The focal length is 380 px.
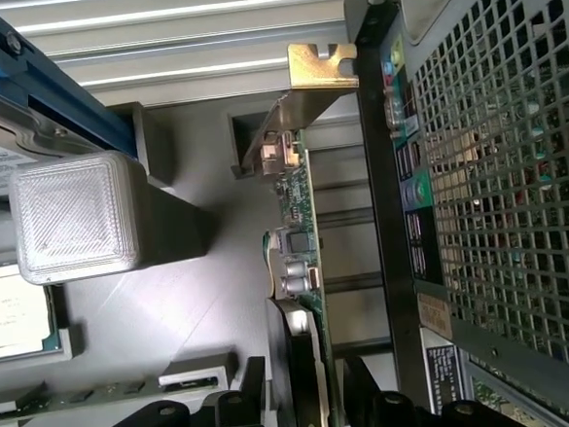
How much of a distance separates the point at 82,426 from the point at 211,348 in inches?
3.44

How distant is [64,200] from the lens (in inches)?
3.38

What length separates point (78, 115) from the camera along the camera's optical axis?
142 millimetres

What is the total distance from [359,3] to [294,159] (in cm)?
10.9

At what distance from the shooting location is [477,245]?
5.62 inches

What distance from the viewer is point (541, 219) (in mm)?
107

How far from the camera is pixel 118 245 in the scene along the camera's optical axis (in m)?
0.09

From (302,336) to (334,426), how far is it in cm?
3.4

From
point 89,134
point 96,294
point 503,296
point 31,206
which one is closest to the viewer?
point 31,206

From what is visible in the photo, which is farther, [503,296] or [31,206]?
[503,296]

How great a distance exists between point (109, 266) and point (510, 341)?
127mm

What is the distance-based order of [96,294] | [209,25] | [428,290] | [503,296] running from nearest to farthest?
[503,296] < [428,290] < [96,294] < [209,25]

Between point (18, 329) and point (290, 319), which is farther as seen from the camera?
point (18, 329)

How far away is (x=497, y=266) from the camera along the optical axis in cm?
13.1

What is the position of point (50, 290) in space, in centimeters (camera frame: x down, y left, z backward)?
(4.3, 13.1, -20.9)

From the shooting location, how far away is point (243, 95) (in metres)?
0.24

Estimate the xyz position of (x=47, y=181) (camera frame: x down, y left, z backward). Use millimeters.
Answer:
(-7, 54, -86)

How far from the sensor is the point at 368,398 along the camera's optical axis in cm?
10.7

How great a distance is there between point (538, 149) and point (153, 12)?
231 millimetres

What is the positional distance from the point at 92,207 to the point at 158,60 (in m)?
0.18

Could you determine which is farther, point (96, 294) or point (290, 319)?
point (96, 294)

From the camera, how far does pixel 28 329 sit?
0.20 m

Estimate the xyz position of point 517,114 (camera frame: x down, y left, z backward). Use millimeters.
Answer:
(-29, -67, -111)
